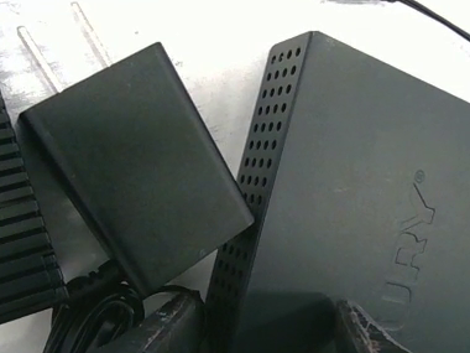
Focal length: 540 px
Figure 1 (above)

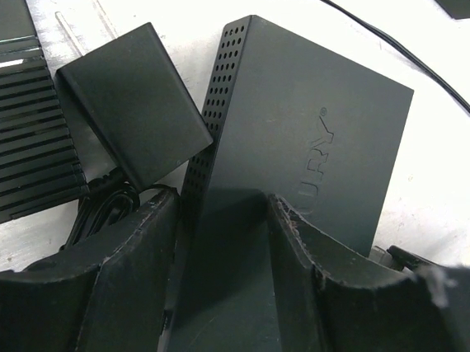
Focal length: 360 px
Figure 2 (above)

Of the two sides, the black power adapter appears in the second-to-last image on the left.
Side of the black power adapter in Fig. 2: left.
